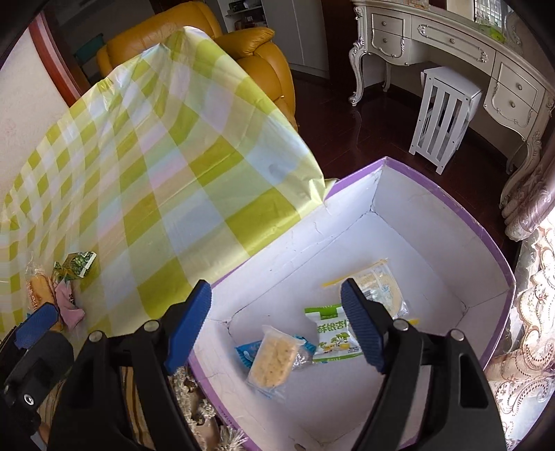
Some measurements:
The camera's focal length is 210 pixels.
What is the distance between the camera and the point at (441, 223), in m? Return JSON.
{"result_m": 0.210}

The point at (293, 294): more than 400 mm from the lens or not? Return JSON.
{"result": false}

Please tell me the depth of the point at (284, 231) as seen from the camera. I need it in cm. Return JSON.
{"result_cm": 18.8}

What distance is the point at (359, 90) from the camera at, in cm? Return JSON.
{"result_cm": 111.5}

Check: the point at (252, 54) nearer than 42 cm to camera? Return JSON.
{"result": false}

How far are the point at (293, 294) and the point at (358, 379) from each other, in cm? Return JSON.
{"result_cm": 14.9}

